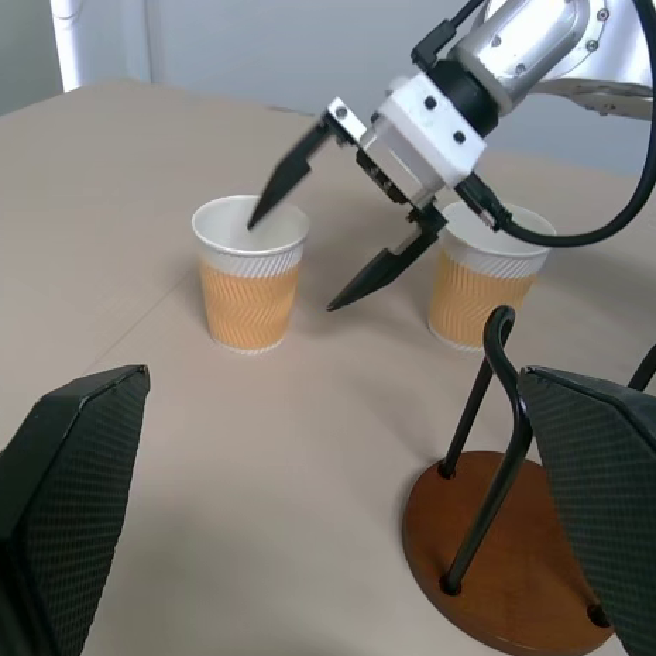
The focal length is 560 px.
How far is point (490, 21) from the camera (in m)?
0.257
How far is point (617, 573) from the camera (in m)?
0.074
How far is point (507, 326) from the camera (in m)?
0.205
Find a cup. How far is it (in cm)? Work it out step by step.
Pixel: (248, 267)
Opposite edges: (200, 264), (297, 284)
Span in the image = √((297 - 200)² + (284 - 264)²) = 99 px
Physical span ≈ 6.1 cm
Distance = focal length · physical span / span in the image = 560 · 6.1 / 99 = 34.5 cm
